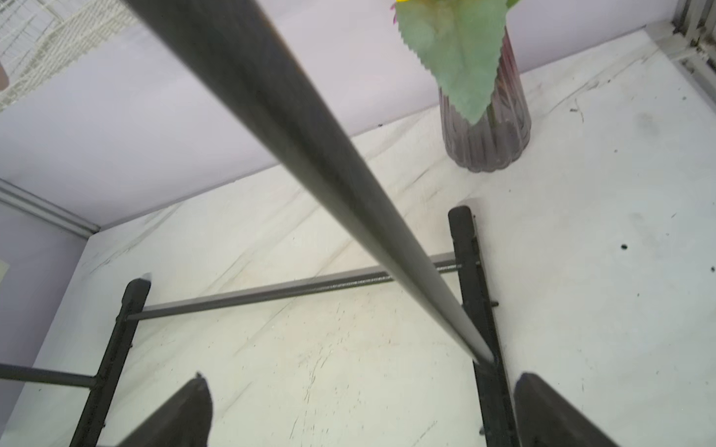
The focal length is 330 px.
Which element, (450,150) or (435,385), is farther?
(450,150)

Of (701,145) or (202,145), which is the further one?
(202,145)

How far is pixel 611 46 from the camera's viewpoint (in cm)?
41.9

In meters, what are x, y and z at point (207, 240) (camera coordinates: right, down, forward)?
(-0.270, 0.027, 0.595)

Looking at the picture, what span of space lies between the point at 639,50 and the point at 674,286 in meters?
0.28

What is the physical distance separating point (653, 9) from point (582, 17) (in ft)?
0.29

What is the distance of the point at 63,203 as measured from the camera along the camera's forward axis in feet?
2.41

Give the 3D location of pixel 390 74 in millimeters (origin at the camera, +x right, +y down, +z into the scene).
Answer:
(49, -210, 486)

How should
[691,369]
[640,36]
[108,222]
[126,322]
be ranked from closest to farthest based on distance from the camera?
[691,369]
[640,36]
[126,322]
[108,222]

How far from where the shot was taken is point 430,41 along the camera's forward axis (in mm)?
204

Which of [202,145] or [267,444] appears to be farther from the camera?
[202,145]

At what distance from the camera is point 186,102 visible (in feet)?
1.71

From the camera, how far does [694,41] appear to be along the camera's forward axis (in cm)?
41.1

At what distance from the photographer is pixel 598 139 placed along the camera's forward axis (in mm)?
376

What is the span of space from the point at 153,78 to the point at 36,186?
43.8cm

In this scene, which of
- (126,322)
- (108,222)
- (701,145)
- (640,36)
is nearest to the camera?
(701,145)

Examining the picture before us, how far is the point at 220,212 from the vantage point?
2.022 feet

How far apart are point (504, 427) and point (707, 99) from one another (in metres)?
0.39

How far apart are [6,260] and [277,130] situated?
0.93 m

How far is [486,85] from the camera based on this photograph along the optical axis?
19.6 cm

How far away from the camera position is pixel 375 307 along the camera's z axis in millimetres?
404

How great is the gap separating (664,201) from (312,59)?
44.1cm

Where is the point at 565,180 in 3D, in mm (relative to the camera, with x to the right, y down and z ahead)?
(235, -46, 372)
